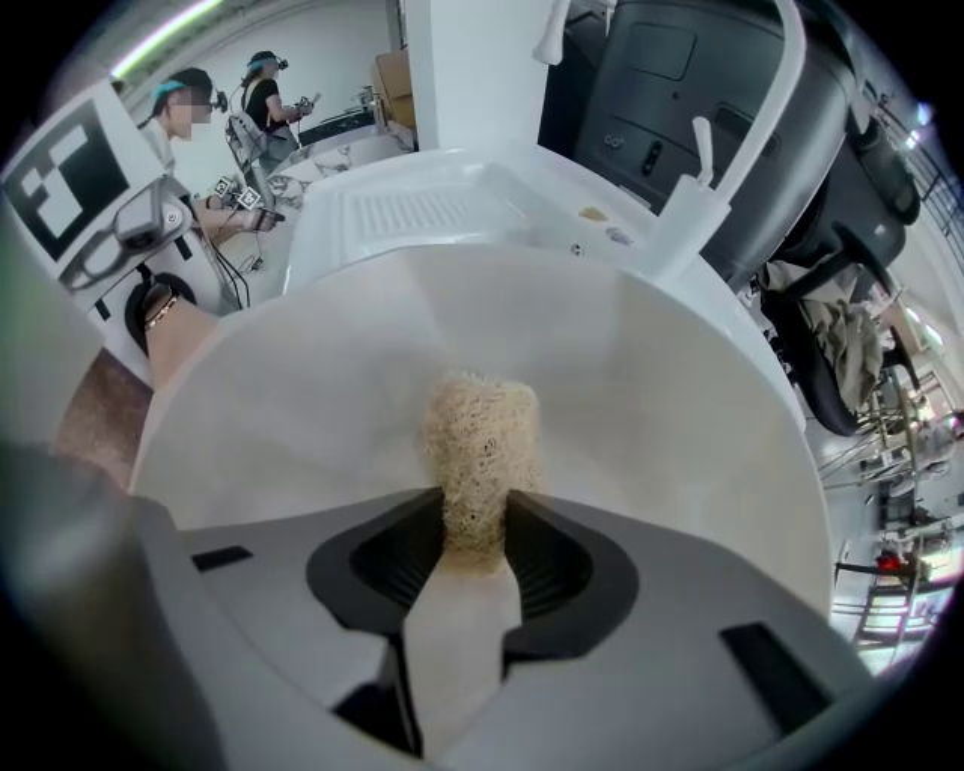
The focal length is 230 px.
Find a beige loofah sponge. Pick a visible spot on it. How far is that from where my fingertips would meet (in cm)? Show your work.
Where the fingertips would meet: pixel (465, 488), depth ≈ 10.7 cm
Beige loofah sponge: pixel (479, 422), depth ≈ 10.0 cm
Ahead = object depth − fingertip depth = 10.0 − 10.7 = -0.7 cm
Right of the fingertips ≈ 0.7 cm
Down from the fingertips ≈ -3.5 cm
Straight-line distance = √(ahead² + right² + down²) = √((-0.7)² + 0.7² + (-3.5)²) = 3.6 cm
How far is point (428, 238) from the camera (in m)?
0.291
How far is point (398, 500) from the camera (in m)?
0.088
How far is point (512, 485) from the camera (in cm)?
9.8
